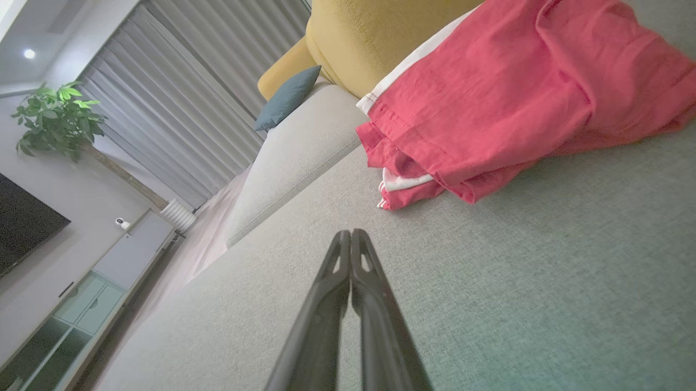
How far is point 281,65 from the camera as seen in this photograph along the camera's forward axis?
8.482 ft

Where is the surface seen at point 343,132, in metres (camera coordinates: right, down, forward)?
(-0.012, -0.210, 0.666)

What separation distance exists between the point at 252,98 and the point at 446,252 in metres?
3.90

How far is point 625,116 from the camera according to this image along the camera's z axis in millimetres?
141

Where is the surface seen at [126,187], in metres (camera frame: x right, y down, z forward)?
(-2.657, -0.361, 3.142)

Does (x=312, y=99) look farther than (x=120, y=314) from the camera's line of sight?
No

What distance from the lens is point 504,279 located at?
0.506ft

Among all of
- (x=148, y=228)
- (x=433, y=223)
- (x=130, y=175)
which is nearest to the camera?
(x=433, y=223)

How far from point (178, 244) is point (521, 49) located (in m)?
3.57

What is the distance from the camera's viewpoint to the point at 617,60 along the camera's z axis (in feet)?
0.48

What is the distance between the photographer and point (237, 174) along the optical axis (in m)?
3.93

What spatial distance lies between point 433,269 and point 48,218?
3.37m

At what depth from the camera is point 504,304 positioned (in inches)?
5.77

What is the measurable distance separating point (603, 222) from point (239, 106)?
397.7cm

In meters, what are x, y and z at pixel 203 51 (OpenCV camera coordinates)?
(-1.750, -2.003, 3.165)

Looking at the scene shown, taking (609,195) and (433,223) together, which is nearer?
(609,195)

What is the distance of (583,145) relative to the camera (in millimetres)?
164

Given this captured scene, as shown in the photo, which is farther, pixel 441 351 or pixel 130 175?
pixel 130 175

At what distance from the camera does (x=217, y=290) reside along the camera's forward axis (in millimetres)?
384

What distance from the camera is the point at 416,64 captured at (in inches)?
9.09

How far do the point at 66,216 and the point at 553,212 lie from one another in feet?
11.69

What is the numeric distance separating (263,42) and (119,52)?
1699 mm

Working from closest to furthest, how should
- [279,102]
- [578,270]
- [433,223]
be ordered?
[578,270] < [433,223] < [279,102]
